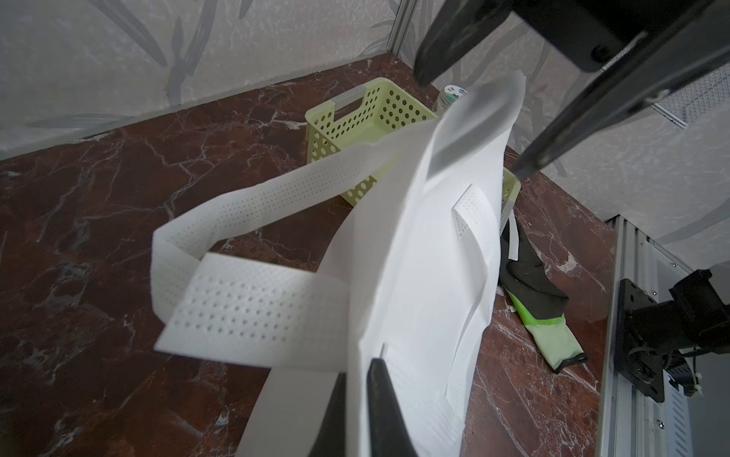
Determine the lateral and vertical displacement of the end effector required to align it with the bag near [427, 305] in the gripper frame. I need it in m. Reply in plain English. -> Aligning the claw with the bag near [427, 305] in the gripper's own frame takes 0.039 metres right and 0.022 metres down.
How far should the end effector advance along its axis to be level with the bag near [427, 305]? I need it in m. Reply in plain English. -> Along where the gripper points, the separation between its tips and the bag near [427, 305] is 0.057 metres.
